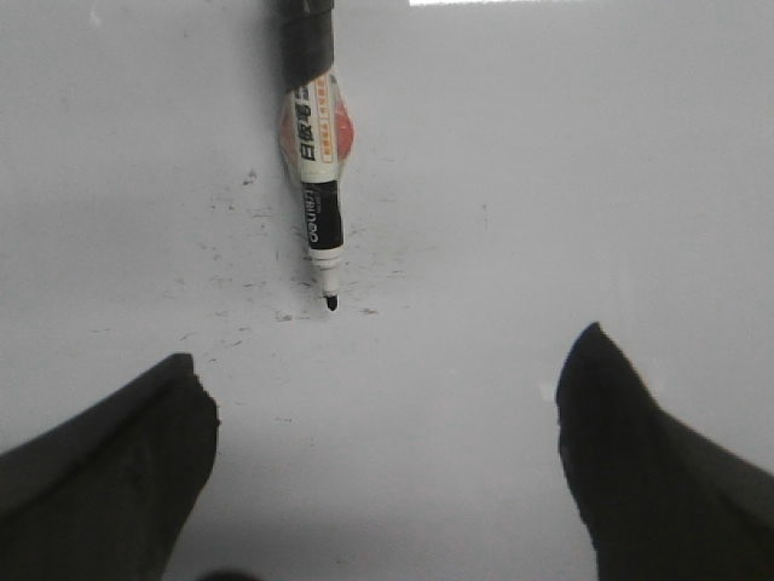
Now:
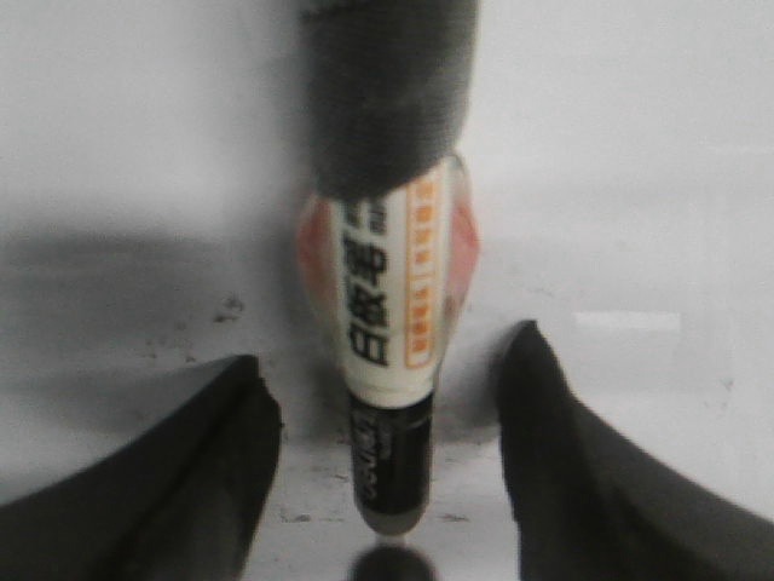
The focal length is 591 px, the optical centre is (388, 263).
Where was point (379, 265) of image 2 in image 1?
[307, 113]
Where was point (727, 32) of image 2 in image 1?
[427, 39]
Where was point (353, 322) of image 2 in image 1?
[301, 142]
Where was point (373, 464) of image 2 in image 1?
[314, 218]
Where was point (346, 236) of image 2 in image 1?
[296, 104]
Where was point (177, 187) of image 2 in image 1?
[229, 115]
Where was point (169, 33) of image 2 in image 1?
[230, 50]
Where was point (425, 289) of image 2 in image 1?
[325, 125]
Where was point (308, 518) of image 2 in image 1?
[291, 318]
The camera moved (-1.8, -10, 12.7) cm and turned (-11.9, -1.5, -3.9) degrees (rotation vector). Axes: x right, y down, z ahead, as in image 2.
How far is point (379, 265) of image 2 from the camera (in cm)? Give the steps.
Same point in image 1: (307, 113)
Lens distortion: small
With the camera's turn undone = (307, 113) rotated by (11.9, 1.5, 3.9) degrees = (332, -31)
Parallax in y = -31 - 265 = -296 px
Pixels from centre = -31 - 263 = -294 px
Depth = (focal length × move down - pixels from centre × move ahead) / parallax = (591 × (-10) - (-294) × 12.7) / (-296) = (-5910 - (-3733.8)) / (-296) = -2176.2 / (-296) = 7.4 cm
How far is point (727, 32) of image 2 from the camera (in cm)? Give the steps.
Same point in image 1: (427, 39)
Lens distortion: small
With the camera's turn undone = (427, 39) rotated by (11.9, 1.5, 3.9) degrees = (469, -112)
Parallax in x = 469 - 727 = -258 px
Pixels from centre = 469 - 388 = 81 px
Depth = (focal length × move right - pixels from centre × move ahead) / parallax = (591 × (-1.8) - 81 × 12.7) / (-258) = (-1063.8 - 1028.7) / (-258) = -2092.5 / (-258) = 8.1 cm
